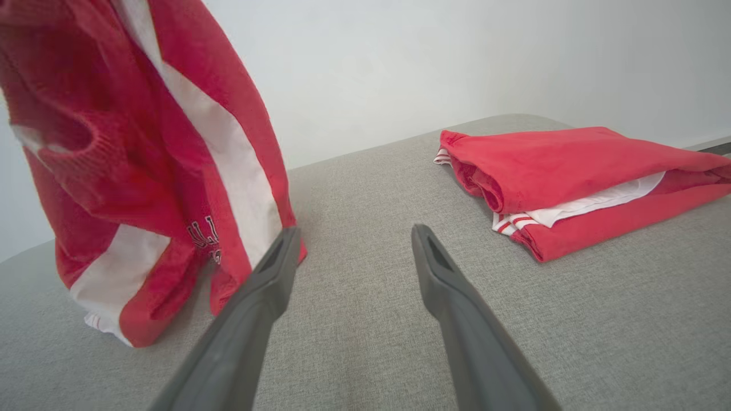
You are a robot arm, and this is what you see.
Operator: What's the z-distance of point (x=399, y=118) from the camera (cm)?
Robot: 63.4 cm
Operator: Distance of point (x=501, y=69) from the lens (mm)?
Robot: 604 mm
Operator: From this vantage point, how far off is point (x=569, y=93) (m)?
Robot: 0.643 m
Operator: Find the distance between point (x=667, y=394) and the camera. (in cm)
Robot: 12.7 cm
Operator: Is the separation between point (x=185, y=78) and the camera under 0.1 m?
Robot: no
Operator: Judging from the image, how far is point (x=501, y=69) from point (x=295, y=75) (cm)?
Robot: 44.3 cm
